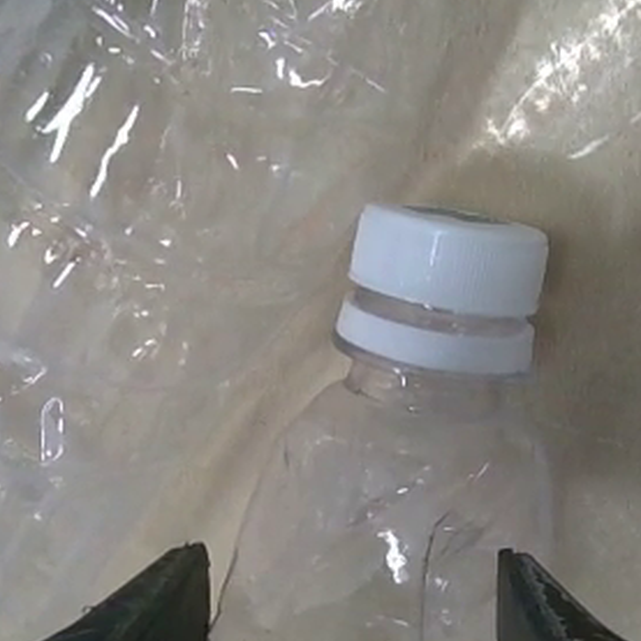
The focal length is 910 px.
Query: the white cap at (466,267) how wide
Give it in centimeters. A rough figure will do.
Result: 3cm.
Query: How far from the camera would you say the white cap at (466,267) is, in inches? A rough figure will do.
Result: 5in.
